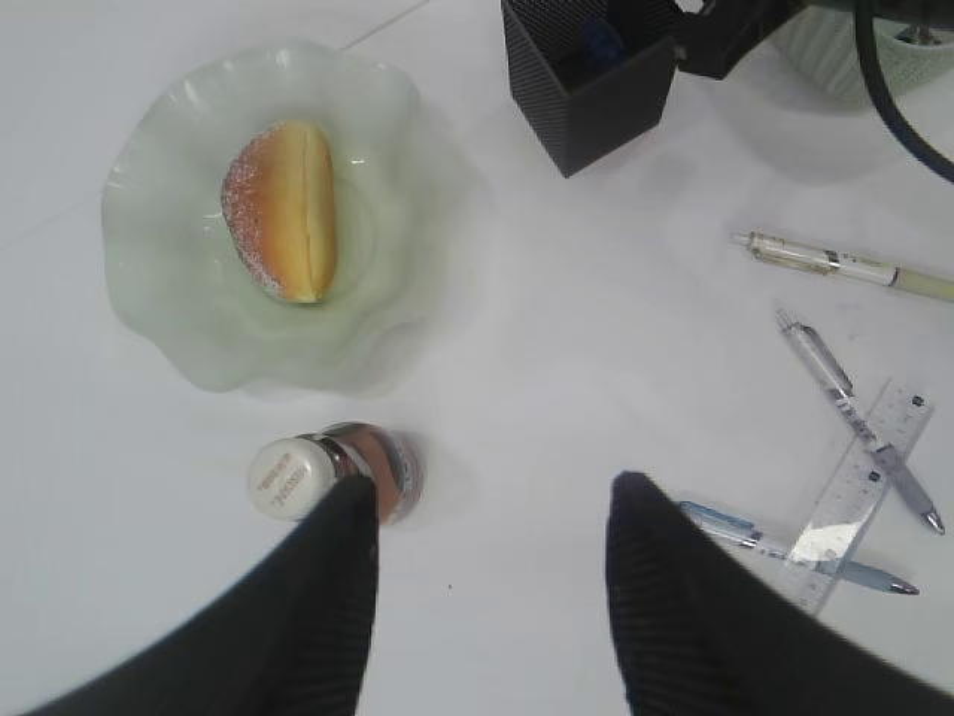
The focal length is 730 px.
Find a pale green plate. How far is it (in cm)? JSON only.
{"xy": [181, 284], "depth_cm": 46.0}
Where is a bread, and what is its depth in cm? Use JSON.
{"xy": [279, 182], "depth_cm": 42.8}
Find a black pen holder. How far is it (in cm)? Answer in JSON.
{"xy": [591, 63], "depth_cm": 46.8}
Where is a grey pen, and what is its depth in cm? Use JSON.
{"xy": [802, 336], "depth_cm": 42.9}
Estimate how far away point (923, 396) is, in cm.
42.1
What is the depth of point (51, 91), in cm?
52.5
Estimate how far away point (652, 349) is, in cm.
44.5
